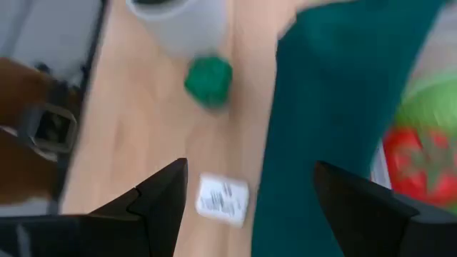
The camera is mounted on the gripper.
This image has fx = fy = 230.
The lateral and vertical move bringing the gripper in line with the light green fruit is 139 millimeters to the right and 10 millimeters up.
Horizontally, the red tomato is offset from the gripper to the right.
Along the gripper's pointing direction, the light green fruit lies ahead of the fingertips by 69 millimeters.
